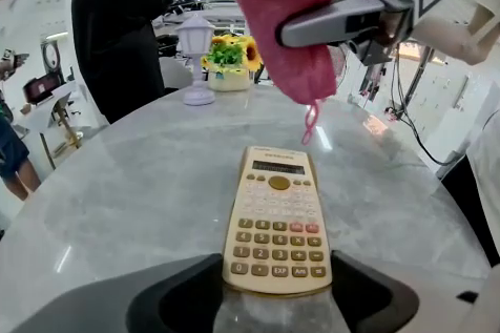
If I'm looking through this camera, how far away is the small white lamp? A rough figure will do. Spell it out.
Two hundred forty-one millimetres.

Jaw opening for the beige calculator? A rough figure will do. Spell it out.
Seventy-one millimetres.

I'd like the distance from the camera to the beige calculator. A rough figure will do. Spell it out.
Ninety-nine millimetres.

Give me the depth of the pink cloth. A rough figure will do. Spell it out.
One hundred forty-seven millimetres.

